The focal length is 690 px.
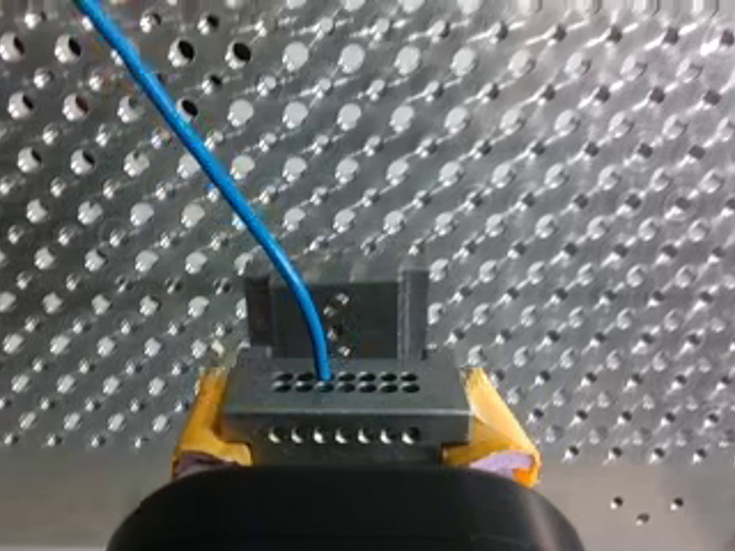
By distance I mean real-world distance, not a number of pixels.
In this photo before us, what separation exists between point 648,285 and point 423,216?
0.099m

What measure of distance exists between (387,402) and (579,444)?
238 mm

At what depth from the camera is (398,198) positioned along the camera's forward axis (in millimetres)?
272

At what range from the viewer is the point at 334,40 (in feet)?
0.807

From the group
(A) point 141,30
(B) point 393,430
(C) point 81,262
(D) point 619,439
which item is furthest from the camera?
(D) point 619,439

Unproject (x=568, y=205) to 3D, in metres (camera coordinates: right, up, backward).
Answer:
(0.078, 0.027, -0.276)

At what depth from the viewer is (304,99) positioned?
0.833 feet

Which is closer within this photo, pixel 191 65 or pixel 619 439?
pixel 191 65

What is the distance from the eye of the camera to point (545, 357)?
0.999 feet

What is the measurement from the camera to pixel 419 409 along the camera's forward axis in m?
0.114

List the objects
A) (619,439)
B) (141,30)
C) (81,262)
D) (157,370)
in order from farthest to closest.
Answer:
1. (619,439)
2. (157,370)
3. (81,262)
4. (141,30)

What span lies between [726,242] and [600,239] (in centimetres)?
5.0

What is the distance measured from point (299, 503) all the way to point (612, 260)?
0.779 ft

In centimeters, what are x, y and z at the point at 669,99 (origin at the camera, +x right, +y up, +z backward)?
(10.9, 6.4, -26.0)

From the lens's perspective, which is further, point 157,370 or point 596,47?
point 157,370

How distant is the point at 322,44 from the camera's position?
0.246 m

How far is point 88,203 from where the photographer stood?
0.268 metres

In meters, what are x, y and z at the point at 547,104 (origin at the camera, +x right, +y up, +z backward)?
(0.066, 0.062, -0.259)

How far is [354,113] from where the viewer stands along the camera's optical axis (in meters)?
0.257

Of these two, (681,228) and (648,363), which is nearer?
(681,228)

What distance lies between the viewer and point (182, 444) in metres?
0.113

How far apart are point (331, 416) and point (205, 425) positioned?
0.022 metres

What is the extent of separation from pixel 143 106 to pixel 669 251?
21.4 centimetres
